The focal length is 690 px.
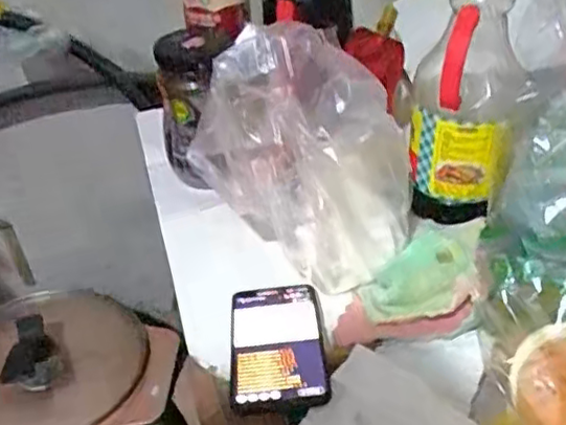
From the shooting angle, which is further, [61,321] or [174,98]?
[61,321]

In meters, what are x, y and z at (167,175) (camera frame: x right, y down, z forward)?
(-0.132, -0.042, 0.802)

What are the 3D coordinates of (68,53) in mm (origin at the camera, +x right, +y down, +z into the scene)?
(-278, -205, 921)

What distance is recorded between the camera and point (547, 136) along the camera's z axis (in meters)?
0.427

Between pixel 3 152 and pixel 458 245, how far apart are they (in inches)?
30.89

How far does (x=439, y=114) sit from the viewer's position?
608 millimetres

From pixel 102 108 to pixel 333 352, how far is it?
2.018 feet

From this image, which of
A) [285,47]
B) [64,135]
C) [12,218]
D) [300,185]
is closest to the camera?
[285,47]

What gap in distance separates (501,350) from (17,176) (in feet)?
2.839

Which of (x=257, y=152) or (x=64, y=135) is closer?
(x=257, y=152)

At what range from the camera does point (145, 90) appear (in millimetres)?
1039

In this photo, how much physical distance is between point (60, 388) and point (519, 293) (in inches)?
28.07

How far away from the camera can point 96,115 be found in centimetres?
101.5

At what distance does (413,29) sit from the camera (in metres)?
1.012

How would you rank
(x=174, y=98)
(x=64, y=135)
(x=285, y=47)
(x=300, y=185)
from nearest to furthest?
(x=285, y=47) < (x=300, y=185) < (x=174, y=98) < (x=64, y=135)

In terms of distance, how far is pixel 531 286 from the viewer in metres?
0.455

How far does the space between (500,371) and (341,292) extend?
6.45 inches

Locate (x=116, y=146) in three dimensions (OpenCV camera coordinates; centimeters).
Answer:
(-24.8, -9.9, 105.1)

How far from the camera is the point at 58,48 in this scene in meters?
0.914

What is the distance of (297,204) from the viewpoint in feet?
1.892

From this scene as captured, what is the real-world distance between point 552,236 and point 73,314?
79.4 cm

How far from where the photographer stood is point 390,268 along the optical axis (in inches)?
22.67

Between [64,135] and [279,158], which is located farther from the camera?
[64,135]
